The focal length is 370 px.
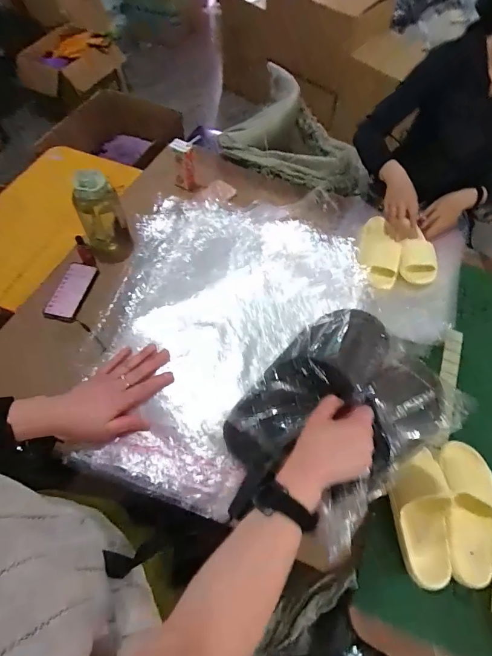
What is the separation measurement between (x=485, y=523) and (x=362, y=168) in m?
1.139

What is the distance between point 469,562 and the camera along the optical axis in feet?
2.242

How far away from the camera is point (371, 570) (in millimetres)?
713

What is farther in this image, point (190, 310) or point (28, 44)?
point (28, 44)

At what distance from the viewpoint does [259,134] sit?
1.223 meters

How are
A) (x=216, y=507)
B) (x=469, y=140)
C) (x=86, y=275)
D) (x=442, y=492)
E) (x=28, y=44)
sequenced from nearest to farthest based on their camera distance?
(x=216, y=507) → (x=442, y=492) → (x=86, y=275) → (x=469, y=140) → (x=28, y=44)

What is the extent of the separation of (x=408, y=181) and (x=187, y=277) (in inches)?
29.33

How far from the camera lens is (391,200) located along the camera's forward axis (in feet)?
3.450

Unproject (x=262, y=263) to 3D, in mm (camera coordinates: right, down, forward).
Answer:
(28, -113, 654)

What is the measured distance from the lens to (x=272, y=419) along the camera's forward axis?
496 mm

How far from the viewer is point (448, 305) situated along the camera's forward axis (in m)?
0.962

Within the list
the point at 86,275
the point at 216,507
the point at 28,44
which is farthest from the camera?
the point at 28,44

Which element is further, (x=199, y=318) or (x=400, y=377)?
(x=199, y=318)

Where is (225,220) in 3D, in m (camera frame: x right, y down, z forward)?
(-0.036, -0.191, 0.659)

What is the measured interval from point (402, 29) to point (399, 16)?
14.9 centimetres

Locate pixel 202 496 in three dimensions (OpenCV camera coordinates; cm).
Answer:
(-5.9, 22.6, 50.1)

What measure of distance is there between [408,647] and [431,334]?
0.625m

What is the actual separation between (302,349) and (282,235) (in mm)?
249

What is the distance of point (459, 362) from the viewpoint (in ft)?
3.015

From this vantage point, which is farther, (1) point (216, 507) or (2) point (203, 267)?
(2) point (203, 267)

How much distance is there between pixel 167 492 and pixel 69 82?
7.631 feet

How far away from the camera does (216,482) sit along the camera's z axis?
49.8 centimetres

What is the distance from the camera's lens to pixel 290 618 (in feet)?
2.381
